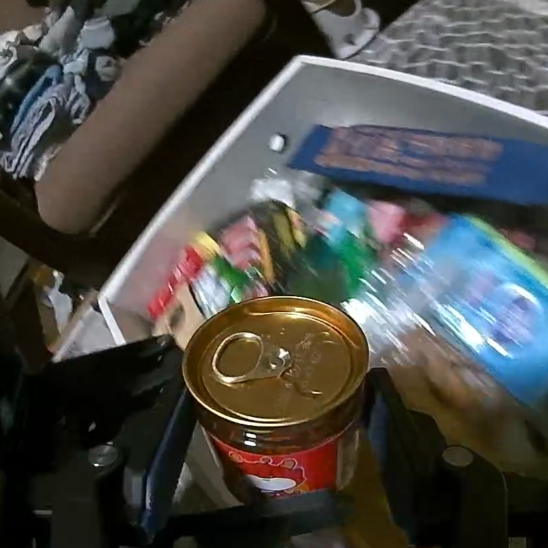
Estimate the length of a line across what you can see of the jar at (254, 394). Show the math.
Physical span ≈ 4.6 cm
Opposite edges: (187, 388), (363, 405)
Span in the image = √((363 − 187)² + (405 − 388)²) = 177 px
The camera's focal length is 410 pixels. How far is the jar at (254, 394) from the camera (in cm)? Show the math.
Depth = focal length × physical span ÷ span in the image = 410 × 4.6 ÷ 177 = 10.7 cm
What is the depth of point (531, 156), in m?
0.215
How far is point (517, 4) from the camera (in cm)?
37.7
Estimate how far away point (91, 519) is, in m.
0.057
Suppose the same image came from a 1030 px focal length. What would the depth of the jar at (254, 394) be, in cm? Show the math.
Depth = focal length × physical span ÷ span in the image = 1030 × 4.6 ÷ 177 = 26.8 cm
